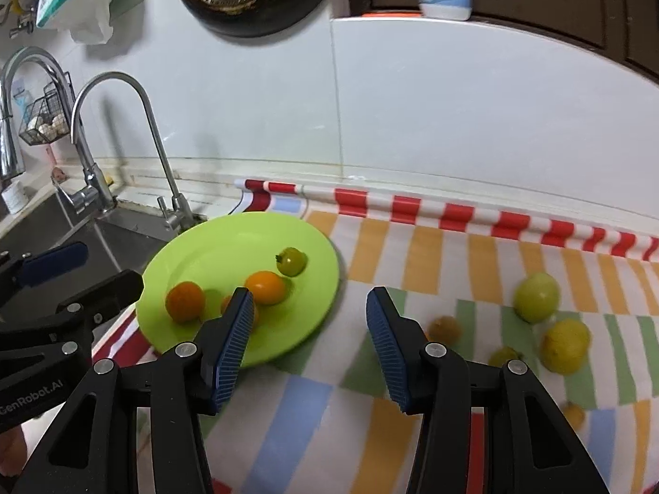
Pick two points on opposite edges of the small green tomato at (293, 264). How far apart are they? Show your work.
Real size: about 2.9 cm
Edges: (282, 251), (301, 273)
Apparent size = sqrt((301 - 282)^2 + (273 - 251)^2) = 29 px
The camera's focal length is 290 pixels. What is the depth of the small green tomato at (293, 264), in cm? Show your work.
Depth = focal length * real size / apparent size = 290 * 2.9 / 29 = 29.0 cm
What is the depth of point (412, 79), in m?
0.279
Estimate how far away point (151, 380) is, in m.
0.063
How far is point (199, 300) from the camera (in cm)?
24.8
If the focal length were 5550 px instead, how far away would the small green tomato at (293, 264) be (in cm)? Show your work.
Depth = focal length * real size / apparent size = 5550 * 2.9 / 29 = 555.0 cm
